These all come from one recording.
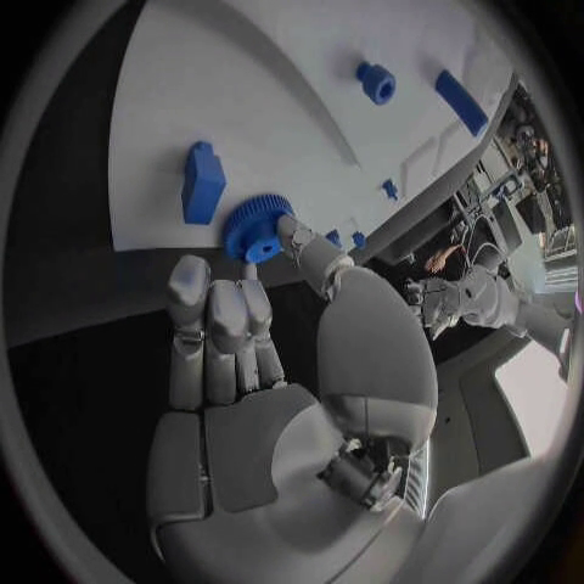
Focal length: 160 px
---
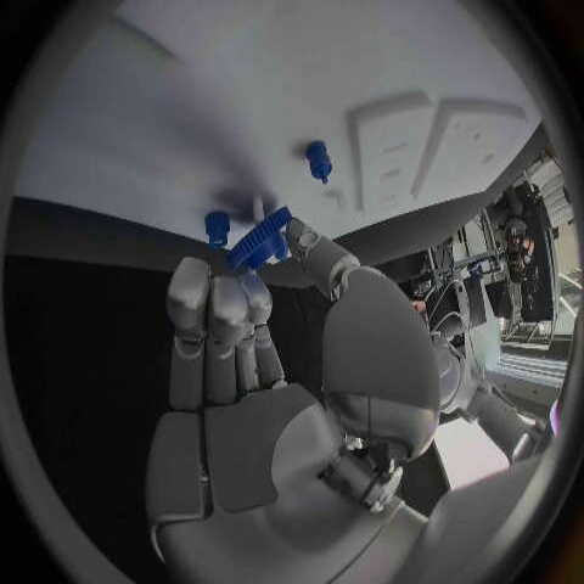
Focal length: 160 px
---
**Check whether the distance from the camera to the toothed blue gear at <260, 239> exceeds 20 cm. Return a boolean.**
False

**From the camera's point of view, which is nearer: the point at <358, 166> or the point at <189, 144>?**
The point at <189, 144>

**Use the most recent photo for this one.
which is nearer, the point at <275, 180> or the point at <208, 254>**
The point at <275, 180>

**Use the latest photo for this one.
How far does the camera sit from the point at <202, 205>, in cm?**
11.4 cm

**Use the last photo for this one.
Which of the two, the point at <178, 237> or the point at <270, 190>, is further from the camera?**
The point at <178, 237>

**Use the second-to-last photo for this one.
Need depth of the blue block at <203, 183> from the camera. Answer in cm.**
5.2 cm

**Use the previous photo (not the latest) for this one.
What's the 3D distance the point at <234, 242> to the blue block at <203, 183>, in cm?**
6.5 cm

